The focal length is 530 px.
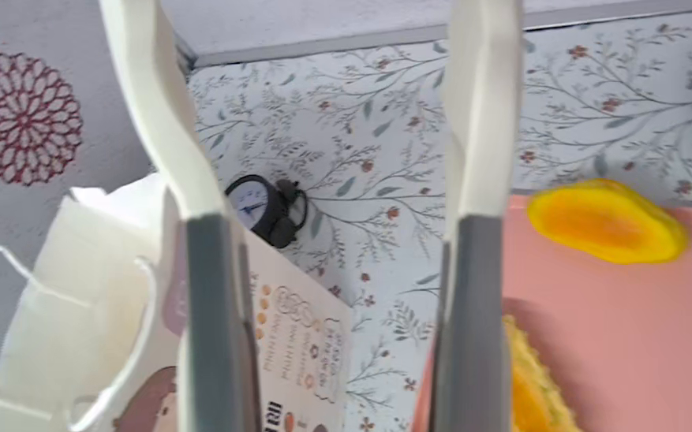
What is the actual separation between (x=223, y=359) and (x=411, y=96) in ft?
1.97

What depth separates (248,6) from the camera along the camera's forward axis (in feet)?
2.60

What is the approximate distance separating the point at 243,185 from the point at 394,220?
20.3 cm

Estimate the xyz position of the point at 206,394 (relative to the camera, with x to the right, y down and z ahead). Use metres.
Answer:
(-0.019, 0.023, 0.073)

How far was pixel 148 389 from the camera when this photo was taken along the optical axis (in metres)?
0.31

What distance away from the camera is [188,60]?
93.6cm

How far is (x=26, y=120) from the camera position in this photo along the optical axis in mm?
742

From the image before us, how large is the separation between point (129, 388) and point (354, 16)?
58.3 cm

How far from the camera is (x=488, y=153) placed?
3.03 inches

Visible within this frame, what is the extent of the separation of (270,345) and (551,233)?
0.26 meters

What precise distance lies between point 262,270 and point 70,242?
0.14m

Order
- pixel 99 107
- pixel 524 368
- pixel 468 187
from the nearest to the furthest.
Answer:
pixel 468 187
pixel 524 368
pixel 99 107

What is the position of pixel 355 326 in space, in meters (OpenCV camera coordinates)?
(0.010, 0.107, 0.549)

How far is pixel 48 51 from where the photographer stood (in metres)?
0.76

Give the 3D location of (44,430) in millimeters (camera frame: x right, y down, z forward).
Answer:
(-209, 139, 367)

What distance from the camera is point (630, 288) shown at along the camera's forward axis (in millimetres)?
441

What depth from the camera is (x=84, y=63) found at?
0.81m

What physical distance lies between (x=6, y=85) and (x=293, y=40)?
1.326 feet

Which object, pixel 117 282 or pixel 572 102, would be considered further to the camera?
pixel 572 102

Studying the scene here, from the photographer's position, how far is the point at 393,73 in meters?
0.68

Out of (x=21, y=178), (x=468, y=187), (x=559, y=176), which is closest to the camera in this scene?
(x=468, y=187)

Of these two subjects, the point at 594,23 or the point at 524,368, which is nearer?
the point at 524,368

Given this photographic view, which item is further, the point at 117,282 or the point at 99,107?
the point at 99,107
